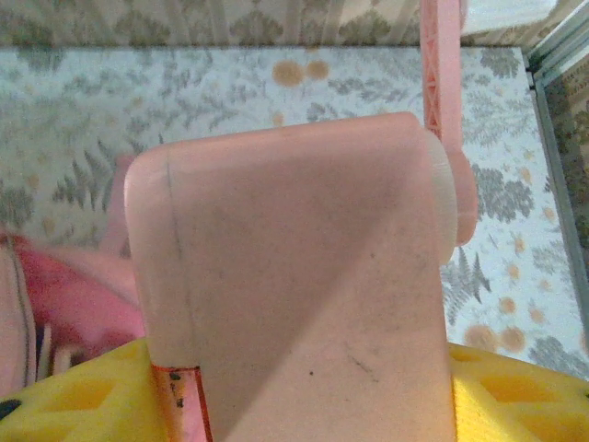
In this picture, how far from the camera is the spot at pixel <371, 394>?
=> Around 2.7 inches.
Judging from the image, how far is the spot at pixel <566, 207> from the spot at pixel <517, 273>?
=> Around 4.7 inches.
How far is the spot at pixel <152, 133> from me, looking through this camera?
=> Around 17.4 inches.
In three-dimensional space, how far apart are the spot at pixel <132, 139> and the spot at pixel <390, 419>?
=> Around 17.8 inches.
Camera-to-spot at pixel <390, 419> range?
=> Around 2.7 inches.
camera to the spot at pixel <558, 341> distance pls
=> Around 16.8 inches.
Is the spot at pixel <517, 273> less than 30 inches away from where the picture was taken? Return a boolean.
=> True
